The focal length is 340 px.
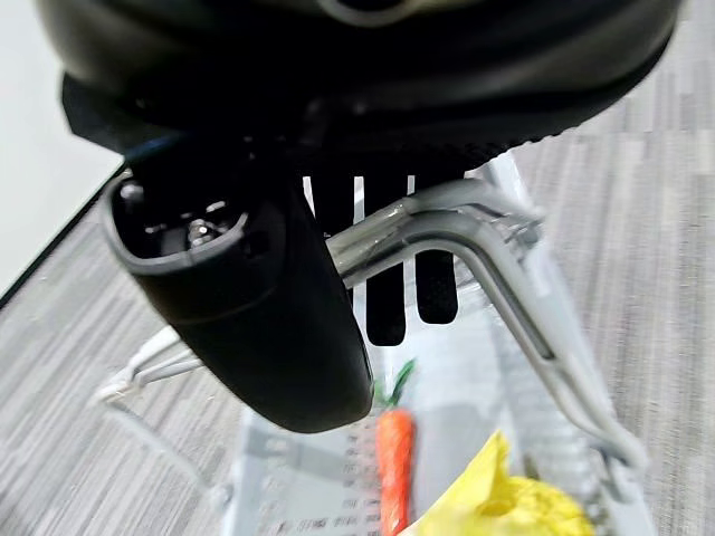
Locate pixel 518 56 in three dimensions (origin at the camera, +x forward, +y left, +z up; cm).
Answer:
(4.5, -2.2, 3.0)

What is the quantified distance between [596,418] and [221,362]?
0.162m

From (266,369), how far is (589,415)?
0.481ft

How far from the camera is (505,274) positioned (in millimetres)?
99

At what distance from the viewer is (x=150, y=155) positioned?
0.053m

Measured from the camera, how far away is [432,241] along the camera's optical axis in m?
0.088

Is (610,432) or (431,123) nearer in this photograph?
(431,123)

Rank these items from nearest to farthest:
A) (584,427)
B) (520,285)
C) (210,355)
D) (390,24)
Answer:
1. (390,24)
2. (210,355)
3. (520,285)
4. (584,427)

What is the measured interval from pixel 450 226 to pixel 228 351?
60mm

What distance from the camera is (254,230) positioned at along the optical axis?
0.174ft

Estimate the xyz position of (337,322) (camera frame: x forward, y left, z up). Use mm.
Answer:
(69, 4, -9)

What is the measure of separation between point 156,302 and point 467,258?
7.5 cm

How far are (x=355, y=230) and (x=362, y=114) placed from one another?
1.56 inches

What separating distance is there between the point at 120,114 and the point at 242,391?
5.4 cm

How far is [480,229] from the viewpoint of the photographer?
0.089 meters

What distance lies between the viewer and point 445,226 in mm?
86

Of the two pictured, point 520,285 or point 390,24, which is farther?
point 520,285

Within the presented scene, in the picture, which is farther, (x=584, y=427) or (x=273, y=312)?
(x=584, y=427)

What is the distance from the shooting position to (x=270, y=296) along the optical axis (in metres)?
0.056

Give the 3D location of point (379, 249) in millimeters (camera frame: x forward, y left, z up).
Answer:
(88, -6, 8)

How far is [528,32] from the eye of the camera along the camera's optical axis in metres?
0.043

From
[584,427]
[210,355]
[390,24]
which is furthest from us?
[584,427]

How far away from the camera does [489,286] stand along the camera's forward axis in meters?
0.102
